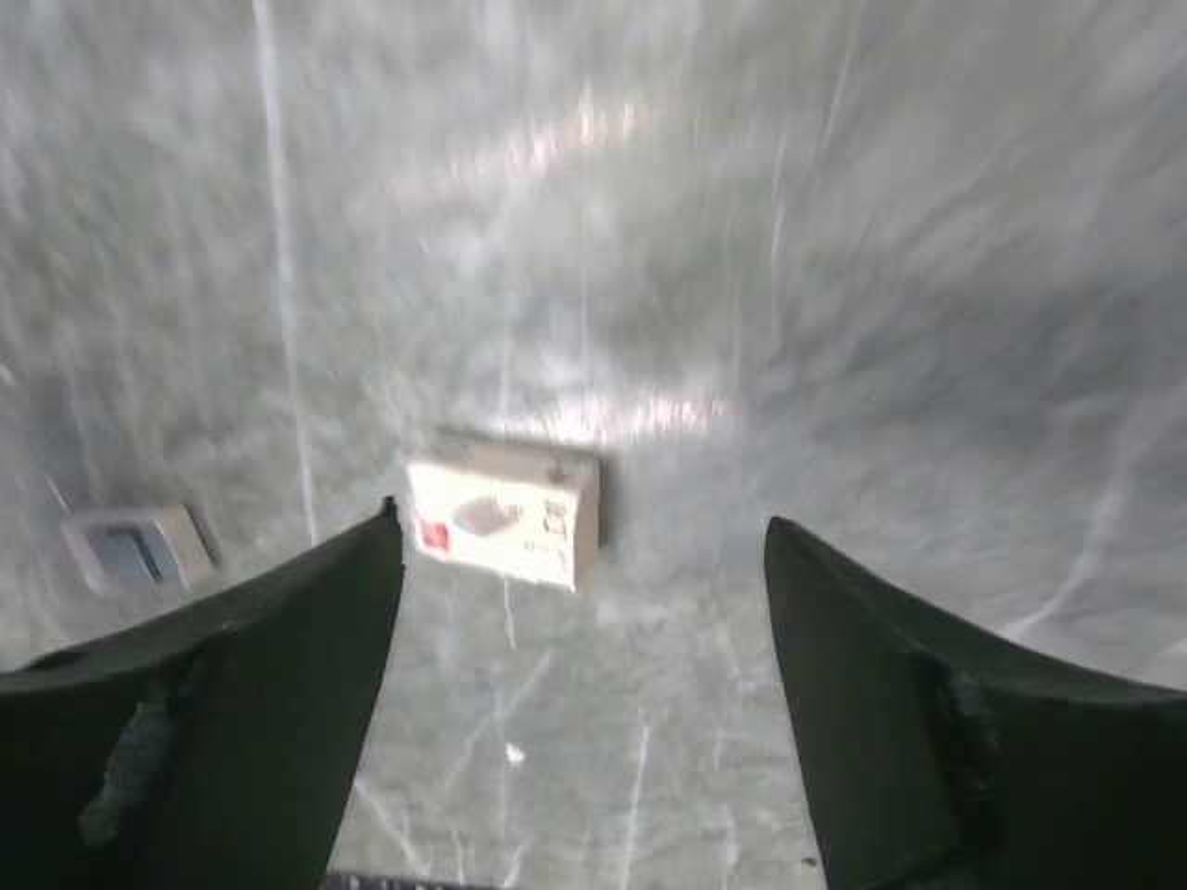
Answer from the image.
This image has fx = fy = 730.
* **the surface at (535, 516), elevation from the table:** 1.6 cm.
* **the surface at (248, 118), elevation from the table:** 0.0 cm.
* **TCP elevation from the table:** 5.7 cm.
